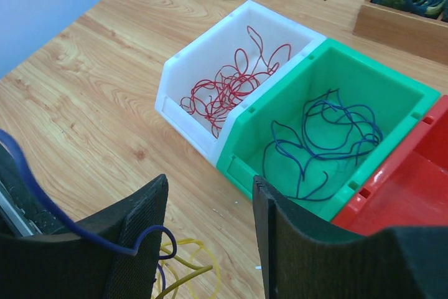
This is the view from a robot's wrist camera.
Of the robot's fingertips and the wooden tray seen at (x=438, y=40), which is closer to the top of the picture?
The wooden tray seen at (x=438, y=40).
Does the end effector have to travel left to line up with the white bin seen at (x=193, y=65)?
Yes.
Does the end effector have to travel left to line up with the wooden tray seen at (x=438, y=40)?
No.
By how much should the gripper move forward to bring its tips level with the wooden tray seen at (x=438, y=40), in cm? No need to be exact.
23
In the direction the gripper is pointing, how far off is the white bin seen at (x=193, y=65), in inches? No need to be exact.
8
